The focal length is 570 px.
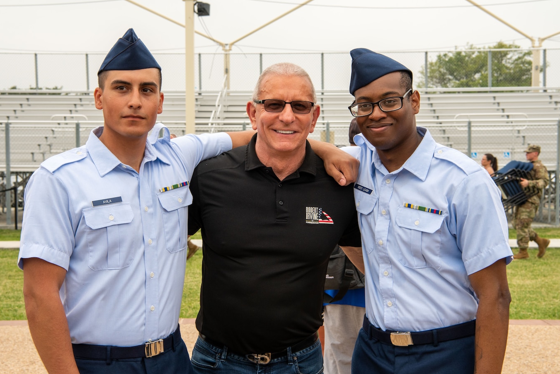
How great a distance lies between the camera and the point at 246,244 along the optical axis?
2.50m

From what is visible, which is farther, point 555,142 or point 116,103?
point 555,142

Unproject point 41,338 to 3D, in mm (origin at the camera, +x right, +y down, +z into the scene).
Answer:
(-847, 538, 1994)

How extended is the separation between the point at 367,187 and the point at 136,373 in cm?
128

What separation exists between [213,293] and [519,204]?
34.2 ft

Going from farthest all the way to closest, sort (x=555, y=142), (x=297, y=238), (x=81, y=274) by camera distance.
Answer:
(x=555, y=142)
(x=297, y=238)
(x=81, y=274)

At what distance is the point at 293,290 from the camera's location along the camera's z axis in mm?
2507

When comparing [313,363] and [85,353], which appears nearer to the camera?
[85,353]

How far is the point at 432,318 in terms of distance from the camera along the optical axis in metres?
2.35

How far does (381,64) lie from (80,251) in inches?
57.5

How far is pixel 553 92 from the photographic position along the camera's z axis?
78.9 ft

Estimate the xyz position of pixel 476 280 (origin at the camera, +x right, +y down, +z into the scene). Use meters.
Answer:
(0.79, 0.37, 2.31)

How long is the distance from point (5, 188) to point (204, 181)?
1674 centimetres

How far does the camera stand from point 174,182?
8.04ft

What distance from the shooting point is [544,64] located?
23.6 meters

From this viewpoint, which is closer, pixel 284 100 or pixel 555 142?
pixel 284 100

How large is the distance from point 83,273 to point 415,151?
146 centimetres

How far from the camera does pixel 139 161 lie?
7.80ft

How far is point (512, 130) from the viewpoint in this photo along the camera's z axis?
54.8 feet

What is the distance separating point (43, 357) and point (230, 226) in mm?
925

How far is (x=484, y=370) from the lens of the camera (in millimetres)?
2261

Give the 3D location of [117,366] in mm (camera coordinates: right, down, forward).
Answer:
(-624, 692, 2169)

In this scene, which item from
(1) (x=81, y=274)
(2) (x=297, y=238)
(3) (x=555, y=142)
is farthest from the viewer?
(3) (x=555, y=142)
